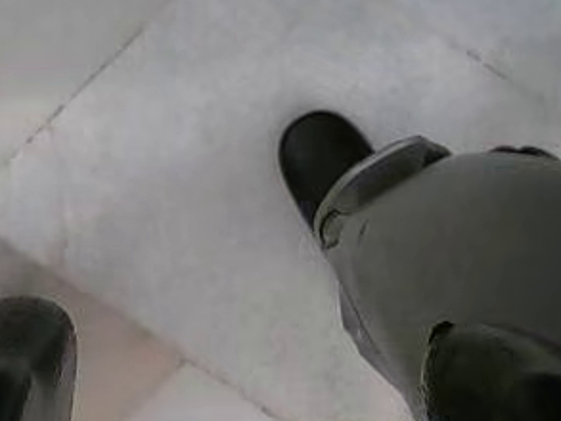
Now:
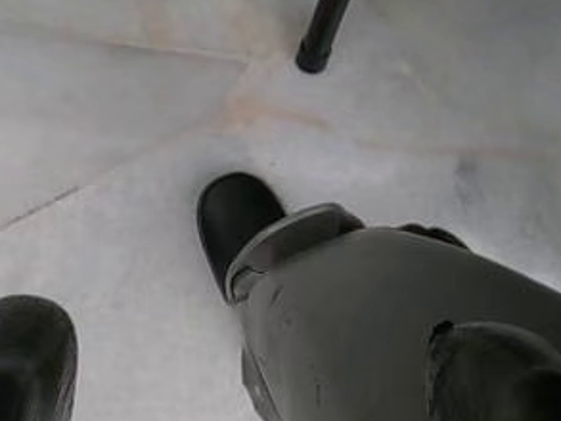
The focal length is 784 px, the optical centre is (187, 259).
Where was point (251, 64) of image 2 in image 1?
out of view
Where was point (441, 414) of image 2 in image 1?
on the gripper
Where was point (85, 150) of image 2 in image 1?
out of view
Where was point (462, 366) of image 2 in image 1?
on the gripper
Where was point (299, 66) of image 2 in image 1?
out of view
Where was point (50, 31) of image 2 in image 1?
out of view
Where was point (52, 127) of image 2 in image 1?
out of view
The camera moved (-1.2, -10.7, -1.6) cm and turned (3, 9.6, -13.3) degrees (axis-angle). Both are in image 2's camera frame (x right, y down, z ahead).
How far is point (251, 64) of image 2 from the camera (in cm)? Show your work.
Match in image 1: out of view, so can't triangulate
Depth by eye ≈ 61.6 cm
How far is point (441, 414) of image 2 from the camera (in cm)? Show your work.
Match in image 1: it moves with the camera, so can't triangulate
Depth by eye ≈ 10.0 cm
